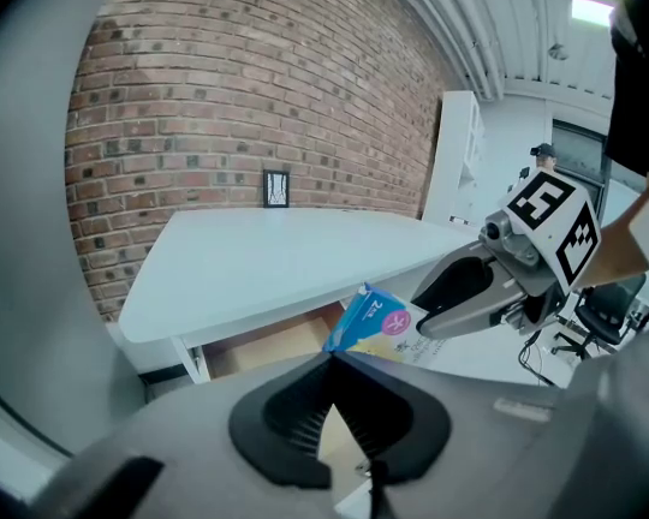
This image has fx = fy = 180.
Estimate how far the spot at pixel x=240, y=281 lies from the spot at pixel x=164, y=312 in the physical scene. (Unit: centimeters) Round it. 8 cm
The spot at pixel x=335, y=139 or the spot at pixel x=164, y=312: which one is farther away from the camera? The spot at pixel x=335, y=139
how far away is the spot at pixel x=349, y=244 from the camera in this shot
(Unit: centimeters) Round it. 37 cm
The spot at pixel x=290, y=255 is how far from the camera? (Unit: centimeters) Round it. 28 cm
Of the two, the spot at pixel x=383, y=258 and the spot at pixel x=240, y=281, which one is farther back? The spot at pixel x=383, y=258
